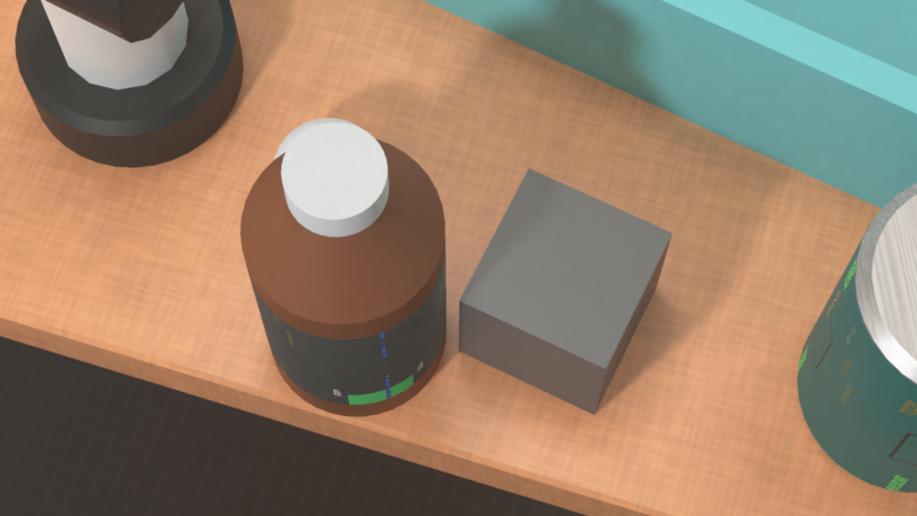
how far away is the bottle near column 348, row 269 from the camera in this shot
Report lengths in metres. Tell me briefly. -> 0.548 m from the camera.
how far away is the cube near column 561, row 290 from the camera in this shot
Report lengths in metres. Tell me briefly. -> 0.612 m from the camera.
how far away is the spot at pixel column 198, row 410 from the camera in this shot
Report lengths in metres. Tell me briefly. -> 1.628 m from the camera.
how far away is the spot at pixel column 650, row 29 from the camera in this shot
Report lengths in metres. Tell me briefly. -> 0.646 m from the camera.
